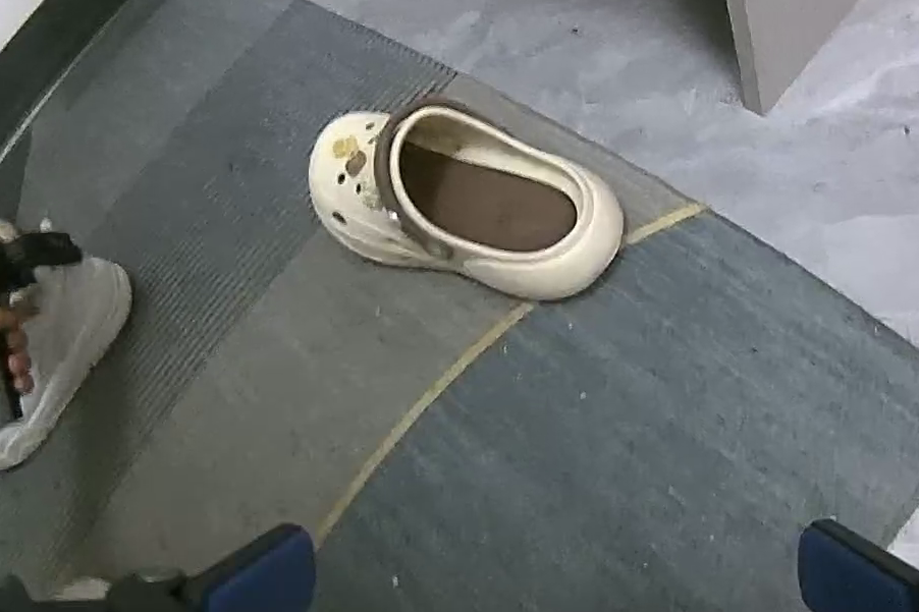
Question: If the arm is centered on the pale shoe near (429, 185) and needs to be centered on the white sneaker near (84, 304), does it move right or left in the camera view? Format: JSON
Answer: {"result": "left"}

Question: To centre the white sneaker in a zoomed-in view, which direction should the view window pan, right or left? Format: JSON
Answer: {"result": "left"}

